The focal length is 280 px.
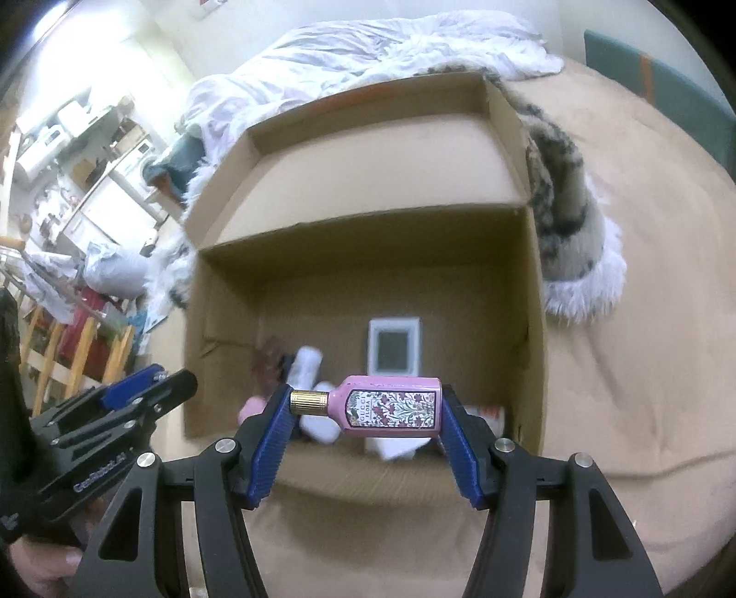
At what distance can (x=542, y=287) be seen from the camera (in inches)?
5.32

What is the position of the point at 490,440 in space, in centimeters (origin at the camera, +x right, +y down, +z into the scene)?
(3.8, 3.8, 7.6)

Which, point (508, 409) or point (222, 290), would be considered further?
point (222, 290)

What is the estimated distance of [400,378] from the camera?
0.11 meters

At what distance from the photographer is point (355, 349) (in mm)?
273

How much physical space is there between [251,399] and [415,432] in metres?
0.23

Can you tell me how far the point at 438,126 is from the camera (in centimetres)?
21.9

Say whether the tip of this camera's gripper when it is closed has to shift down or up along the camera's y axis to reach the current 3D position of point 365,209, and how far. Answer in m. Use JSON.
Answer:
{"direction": "up", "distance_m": 0.108}

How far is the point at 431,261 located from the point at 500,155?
114 millimetres

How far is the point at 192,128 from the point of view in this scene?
407mm

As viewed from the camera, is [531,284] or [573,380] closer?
[531,284]

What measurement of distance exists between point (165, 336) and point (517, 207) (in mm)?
1577

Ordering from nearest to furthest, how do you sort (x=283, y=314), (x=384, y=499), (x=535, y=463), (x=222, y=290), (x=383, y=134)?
1. (x=535, y=463)
2. (x=384, y=499)
3. (x=383, y=134)
4. (x=222, y=290)
5. (x=283, y=314)

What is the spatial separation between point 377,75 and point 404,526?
38.45 inches

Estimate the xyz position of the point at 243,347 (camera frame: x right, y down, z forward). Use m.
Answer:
(-0.138, 0.032, 0.295)

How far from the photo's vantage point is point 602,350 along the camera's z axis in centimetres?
20.4

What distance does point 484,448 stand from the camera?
72 millimetres

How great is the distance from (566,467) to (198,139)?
715 mm

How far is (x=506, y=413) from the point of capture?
0.684 ft

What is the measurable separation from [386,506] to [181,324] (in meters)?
1.37

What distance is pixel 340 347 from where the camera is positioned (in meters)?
0.28

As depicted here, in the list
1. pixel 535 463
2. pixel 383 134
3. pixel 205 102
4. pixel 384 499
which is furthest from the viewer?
pixel 205 102

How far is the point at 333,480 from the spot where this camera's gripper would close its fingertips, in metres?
0.09

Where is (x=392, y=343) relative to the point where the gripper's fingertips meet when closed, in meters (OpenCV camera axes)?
(0.021, -0.015, 0.112)

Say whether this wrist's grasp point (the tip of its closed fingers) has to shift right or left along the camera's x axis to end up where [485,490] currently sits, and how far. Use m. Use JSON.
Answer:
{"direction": "right", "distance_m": 0.030}

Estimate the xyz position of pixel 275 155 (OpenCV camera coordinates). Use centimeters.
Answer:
(-11.1, -20.0, 29.4)
